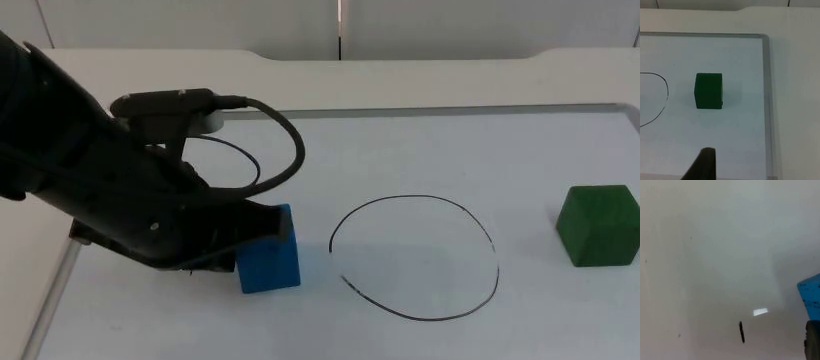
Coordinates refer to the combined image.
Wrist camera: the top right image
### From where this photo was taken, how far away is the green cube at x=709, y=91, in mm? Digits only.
428

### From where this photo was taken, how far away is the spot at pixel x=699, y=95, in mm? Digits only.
435

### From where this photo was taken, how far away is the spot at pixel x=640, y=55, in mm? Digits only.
579

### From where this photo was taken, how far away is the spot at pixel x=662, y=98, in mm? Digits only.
489

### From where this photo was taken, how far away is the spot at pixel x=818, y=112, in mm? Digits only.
459

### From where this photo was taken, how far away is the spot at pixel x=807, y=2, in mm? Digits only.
711

